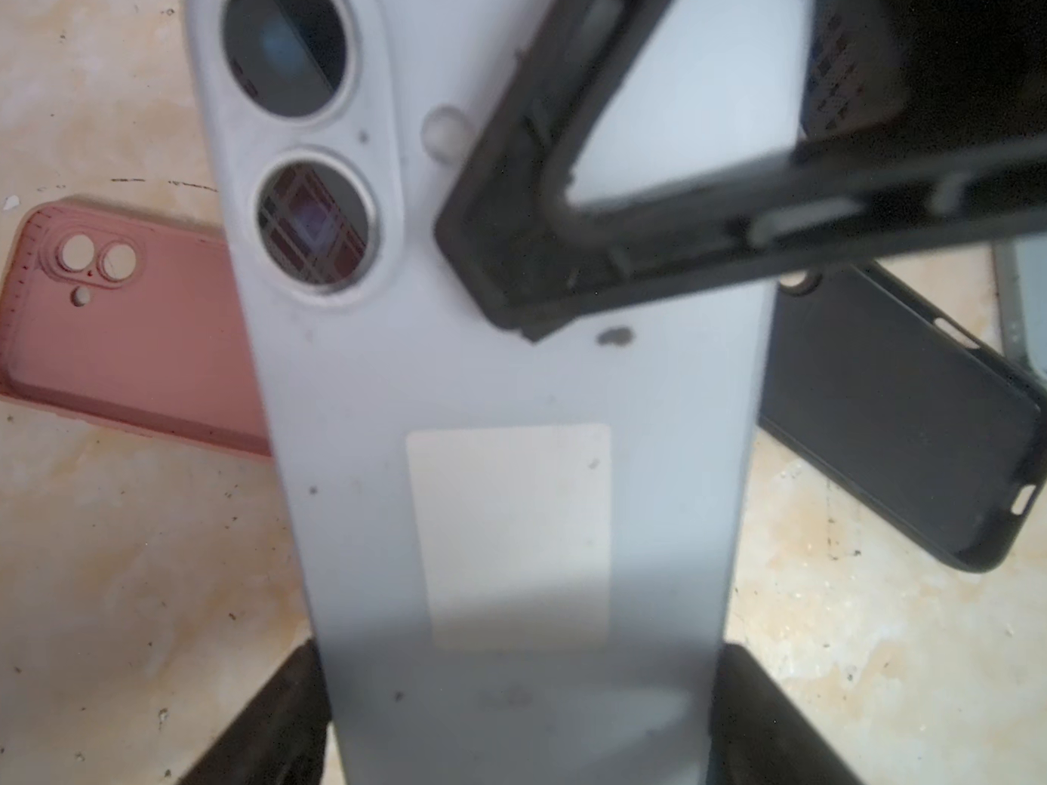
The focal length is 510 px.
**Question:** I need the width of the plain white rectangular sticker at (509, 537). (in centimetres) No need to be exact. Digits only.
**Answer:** 3

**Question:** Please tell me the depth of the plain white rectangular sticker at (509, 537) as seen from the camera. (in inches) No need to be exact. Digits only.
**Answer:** 3

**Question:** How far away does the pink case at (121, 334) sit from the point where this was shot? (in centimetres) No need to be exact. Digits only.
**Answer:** 20

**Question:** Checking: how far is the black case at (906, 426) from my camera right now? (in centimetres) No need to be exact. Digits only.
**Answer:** 20

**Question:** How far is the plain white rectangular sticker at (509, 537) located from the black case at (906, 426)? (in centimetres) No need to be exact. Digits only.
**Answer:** 19

